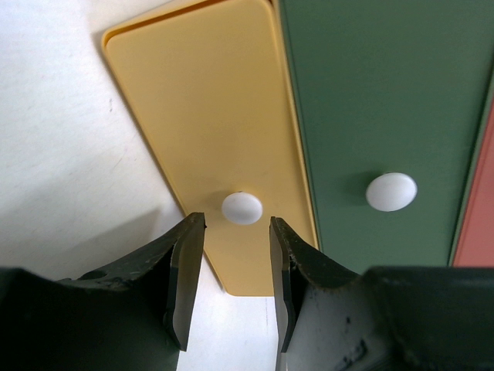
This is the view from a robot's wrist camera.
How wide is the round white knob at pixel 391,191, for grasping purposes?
Roughly 2 cm

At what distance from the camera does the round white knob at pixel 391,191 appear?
Roughly 14 cm

